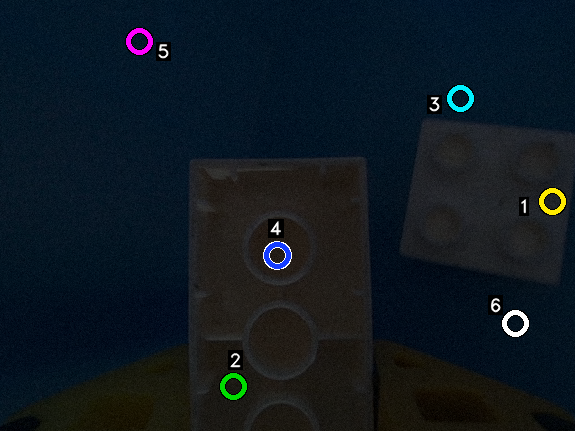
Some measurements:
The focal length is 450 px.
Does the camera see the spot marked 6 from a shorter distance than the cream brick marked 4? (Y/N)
N

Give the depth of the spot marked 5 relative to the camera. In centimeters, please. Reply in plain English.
The camera is 8.8 cm from the spot marked 5.

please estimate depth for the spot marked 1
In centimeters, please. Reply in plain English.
It's roughly 9.0 cm from the lens.

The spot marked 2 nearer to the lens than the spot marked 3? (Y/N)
Y

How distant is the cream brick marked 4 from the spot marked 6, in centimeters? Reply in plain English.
Around 6.6 cm.

